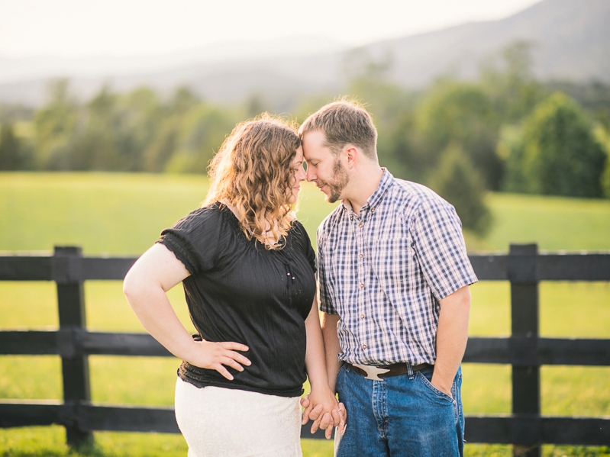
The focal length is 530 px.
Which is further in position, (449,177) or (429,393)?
(449,177)

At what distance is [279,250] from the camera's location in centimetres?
239

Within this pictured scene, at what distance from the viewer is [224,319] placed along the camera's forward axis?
2294mm

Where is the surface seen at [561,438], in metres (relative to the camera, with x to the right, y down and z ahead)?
(1.65, 1.35, 3.46)

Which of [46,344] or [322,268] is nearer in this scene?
[322,268]

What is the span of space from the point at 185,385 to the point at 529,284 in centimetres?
230

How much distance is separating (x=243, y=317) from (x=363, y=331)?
0.54m

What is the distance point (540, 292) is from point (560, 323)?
4.91 m

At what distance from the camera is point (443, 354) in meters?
2.31

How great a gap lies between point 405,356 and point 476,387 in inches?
171

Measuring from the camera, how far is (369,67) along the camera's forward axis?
216 feet

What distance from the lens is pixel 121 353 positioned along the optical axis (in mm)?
3832

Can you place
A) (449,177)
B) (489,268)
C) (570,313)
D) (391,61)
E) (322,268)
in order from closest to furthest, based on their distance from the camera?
(322,268) → (489,268) → (570,313) → (449,177) → (391,61)

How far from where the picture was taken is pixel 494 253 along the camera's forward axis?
3.80m

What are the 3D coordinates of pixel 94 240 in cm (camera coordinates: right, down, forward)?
(-1130, 65, 2838)

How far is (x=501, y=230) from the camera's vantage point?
3754 cm

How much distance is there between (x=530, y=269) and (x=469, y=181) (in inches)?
1263

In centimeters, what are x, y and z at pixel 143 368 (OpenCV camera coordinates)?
(-218, 188, 715)

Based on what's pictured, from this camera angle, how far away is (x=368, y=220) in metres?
2.45

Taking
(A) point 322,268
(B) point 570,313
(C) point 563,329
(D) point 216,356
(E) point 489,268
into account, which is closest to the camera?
(D) point 216,356

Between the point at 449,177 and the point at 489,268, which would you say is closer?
the point at 489,268

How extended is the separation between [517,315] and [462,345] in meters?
1.40

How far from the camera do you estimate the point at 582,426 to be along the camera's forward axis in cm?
345
